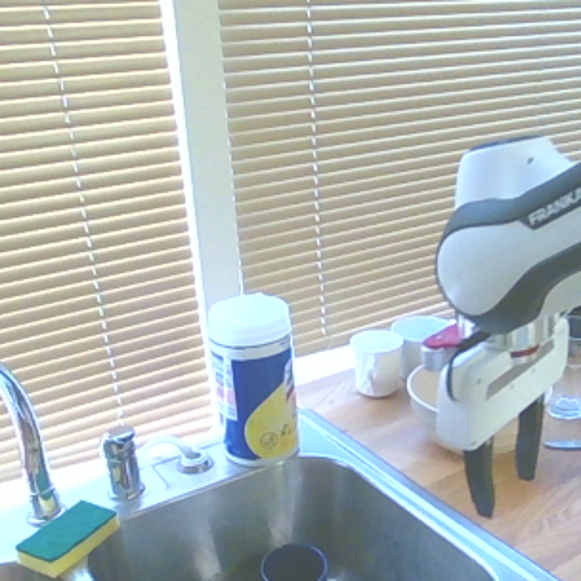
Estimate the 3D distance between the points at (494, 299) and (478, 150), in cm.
17.0
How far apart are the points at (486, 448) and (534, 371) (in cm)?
9.6
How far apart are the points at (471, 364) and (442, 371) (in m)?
0.026
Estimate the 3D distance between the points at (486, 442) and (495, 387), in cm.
5.4
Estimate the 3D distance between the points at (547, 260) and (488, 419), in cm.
21.8
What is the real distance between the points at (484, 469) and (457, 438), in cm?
6.7
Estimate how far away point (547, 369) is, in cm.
75.8
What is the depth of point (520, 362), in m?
0.717
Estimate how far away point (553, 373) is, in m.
0.770
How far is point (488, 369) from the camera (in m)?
0.664
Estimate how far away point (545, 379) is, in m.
0.758
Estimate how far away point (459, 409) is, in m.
0.658
